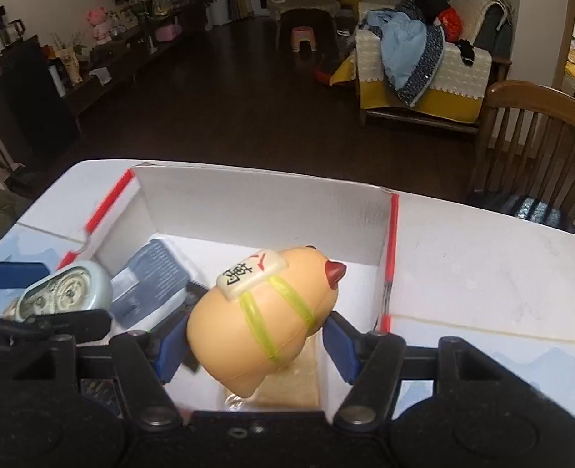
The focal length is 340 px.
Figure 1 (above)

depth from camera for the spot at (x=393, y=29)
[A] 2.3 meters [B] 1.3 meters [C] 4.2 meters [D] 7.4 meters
[B] 1.3 meters
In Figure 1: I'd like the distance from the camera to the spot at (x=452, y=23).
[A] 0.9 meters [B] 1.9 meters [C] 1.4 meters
[C] 1.4 meters
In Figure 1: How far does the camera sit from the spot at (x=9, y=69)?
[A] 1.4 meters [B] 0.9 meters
[A] 1.4 meters
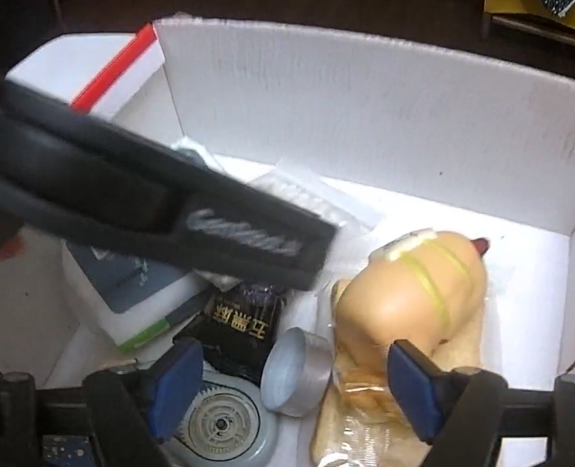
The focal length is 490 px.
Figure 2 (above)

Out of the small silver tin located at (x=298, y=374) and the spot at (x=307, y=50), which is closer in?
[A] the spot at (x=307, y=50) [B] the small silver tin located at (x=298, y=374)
[B] the small silver tin located at (x=298, y=374)
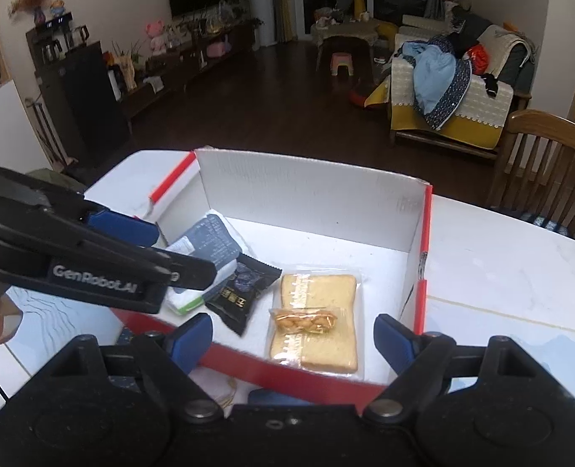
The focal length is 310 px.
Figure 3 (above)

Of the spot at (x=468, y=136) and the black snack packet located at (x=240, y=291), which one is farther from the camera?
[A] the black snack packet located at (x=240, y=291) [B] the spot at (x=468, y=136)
[B] the spot at (x=468, y=136)
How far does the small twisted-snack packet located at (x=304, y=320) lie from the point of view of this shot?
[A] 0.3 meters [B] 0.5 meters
[A] 0.3 meters
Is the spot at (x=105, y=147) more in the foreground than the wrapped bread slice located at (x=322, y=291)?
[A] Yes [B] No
[B] No
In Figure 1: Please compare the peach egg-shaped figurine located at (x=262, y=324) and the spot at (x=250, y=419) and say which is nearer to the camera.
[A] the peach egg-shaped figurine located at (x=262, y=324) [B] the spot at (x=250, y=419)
[B] the spot at (x=250, y=419)
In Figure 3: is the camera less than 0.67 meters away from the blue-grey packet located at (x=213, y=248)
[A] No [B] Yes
[B] Yes
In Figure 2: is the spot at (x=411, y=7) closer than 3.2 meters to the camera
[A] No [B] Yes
[B] Yes
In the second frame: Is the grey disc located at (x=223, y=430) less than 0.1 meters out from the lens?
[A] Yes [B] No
[B] No
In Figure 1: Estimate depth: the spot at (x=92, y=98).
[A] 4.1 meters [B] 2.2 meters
[B] 2.2 meters
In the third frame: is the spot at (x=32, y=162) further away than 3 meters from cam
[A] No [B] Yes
[A] No
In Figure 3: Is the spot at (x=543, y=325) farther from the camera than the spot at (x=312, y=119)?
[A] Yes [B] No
[B] No
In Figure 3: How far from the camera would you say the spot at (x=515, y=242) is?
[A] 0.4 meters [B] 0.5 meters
[A] 0.4 meters
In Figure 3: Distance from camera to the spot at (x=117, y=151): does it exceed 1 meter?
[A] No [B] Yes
[B] Yes
